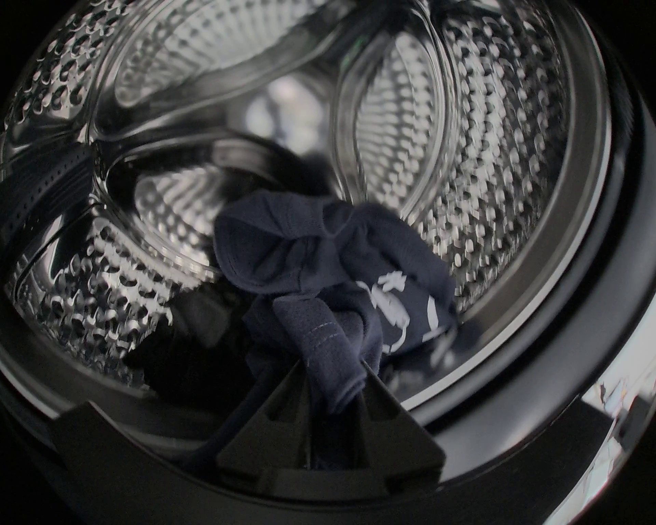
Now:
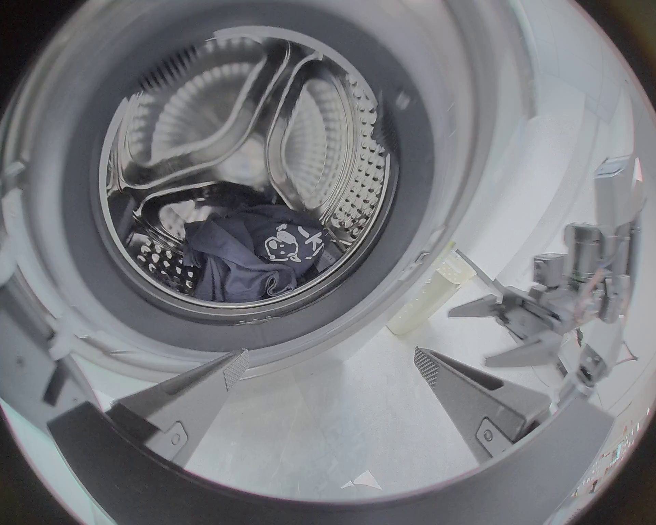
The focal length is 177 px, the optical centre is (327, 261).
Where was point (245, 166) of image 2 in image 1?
[293, 120]
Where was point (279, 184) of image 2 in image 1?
[344, 174]
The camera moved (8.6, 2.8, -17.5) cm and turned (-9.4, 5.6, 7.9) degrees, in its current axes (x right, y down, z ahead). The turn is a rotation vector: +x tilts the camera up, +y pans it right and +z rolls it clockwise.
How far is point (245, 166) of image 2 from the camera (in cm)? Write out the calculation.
In image 1: (293, 120)
Lens distortion: too large to triangulate
Depth: about 28.6 cm
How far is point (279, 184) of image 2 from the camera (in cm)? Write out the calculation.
In image 1: (344, 174)
Lens distortion: small
Corrected for the turn = (344, 174) rotated by (9.4, -5.6, -7.9) degrees = (312, 134)
Shift in y = 134 - 184 = -50 px
Pixels from centre = 134 - 261 = -127 px
Depth = (focal length * move down - pixels from centre * move ahead) / shift = (177 * 2.8 - (-127) * (-17.5)) / (-50) = (495.6 - 2222.5) / (-50) = -1726.9 / (-50) = 34.5 cm
